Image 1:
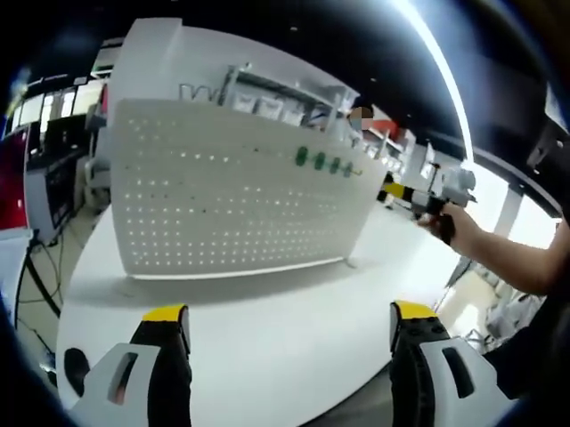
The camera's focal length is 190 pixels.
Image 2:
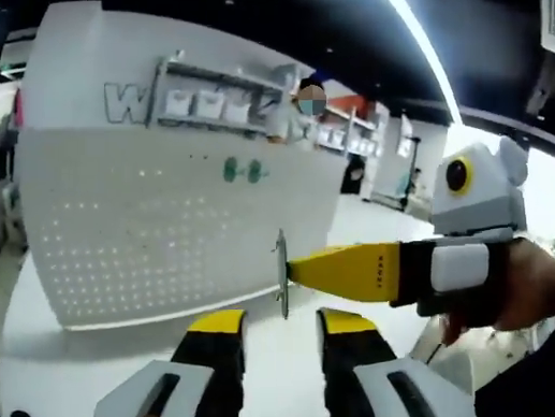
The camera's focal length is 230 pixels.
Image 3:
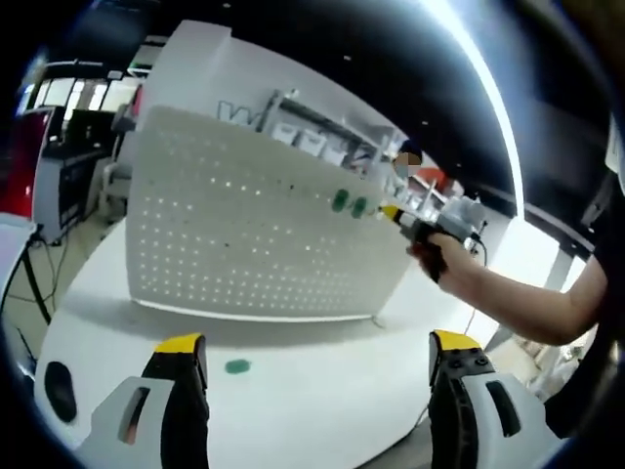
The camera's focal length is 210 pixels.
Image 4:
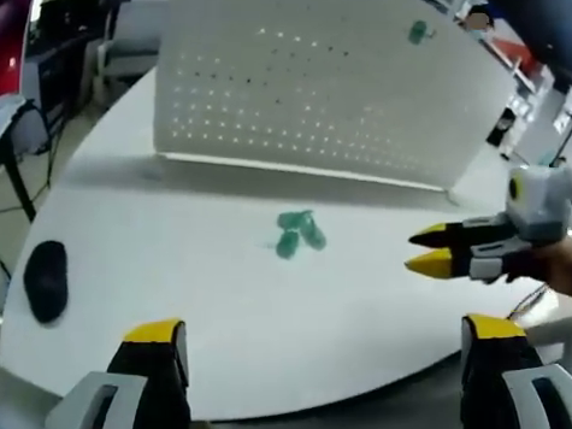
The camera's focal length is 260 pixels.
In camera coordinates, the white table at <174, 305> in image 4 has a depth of 9.8 inches.
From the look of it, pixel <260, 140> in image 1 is 12.8 inches from the camera.
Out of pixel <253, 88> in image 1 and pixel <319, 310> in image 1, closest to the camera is pixel <319, 310> in image 1.
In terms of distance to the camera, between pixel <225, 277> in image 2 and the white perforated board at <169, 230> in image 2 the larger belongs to pixel <225, 277> in image 2.
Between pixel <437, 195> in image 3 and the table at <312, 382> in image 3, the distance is 170.8 inches.
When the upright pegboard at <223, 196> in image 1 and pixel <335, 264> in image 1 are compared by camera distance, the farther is pixel <335, 264> in image 1.
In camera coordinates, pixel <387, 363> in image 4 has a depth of 9.8 inches.
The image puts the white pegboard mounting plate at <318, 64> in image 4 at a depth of 13.1 inches.
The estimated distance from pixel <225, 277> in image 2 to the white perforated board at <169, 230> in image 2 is 7.0 inches.
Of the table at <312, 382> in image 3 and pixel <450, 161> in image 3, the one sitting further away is pixel <450, 161> in image 3.
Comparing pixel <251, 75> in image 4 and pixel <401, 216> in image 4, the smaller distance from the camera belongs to pixel <251, 75> in image 4.
